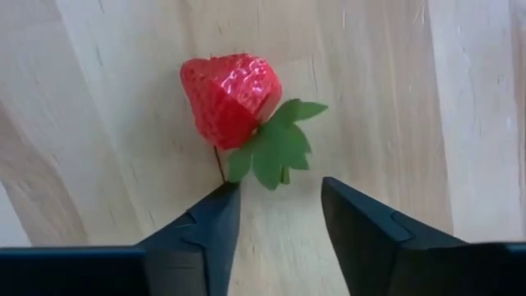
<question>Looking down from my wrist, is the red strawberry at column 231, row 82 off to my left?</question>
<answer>yes</answer>
